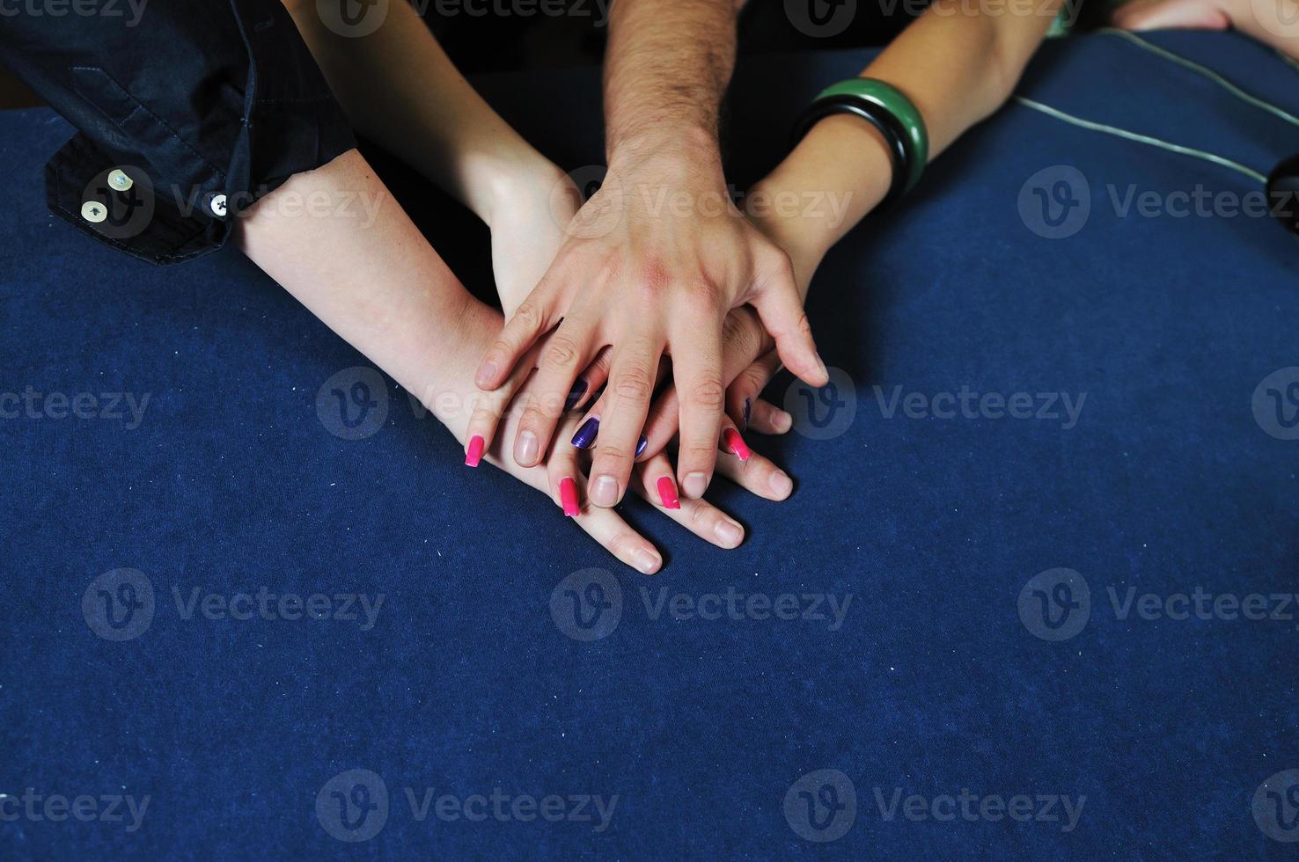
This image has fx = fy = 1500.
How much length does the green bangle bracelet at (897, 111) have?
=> Looks like 6.9 cm.
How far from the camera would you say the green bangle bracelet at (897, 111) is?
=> The green bangle bracelet at (897, 111) sits about 91.6 cm away.
